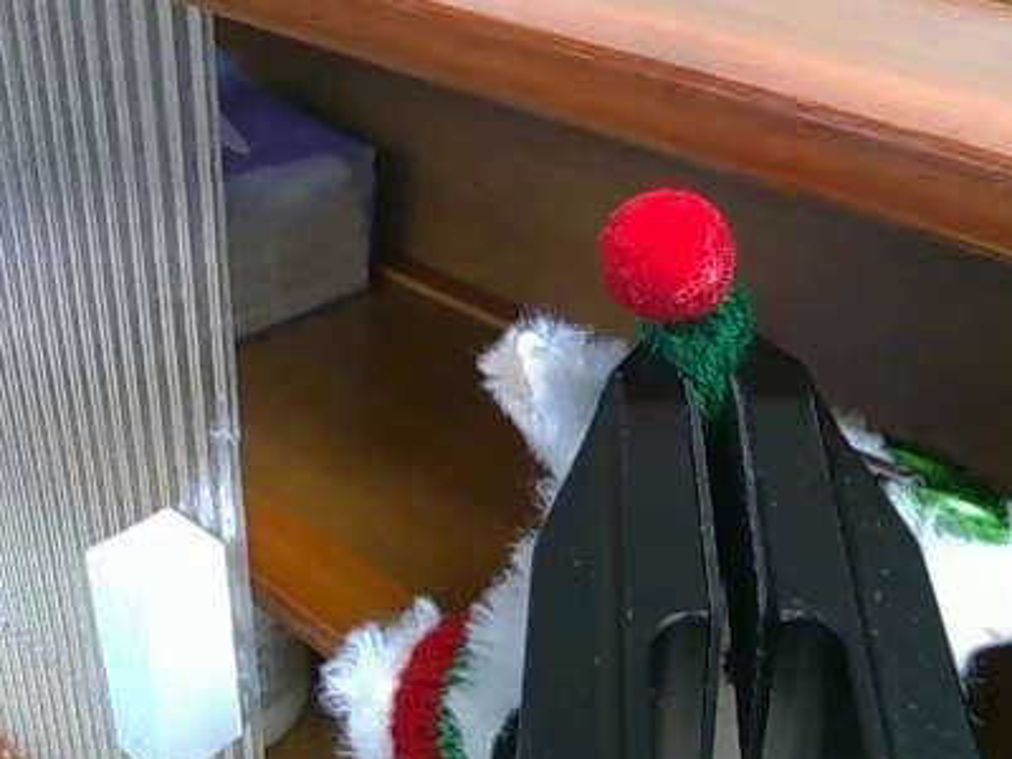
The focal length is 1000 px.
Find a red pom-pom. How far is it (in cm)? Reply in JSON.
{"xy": [666, 241], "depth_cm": 10.3}
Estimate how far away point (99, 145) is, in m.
0.211
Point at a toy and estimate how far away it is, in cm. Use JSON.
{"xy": [423, 684], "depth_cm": 12.2}
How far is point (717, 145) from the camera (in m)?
0.116
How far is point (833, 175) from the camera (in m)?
0.110
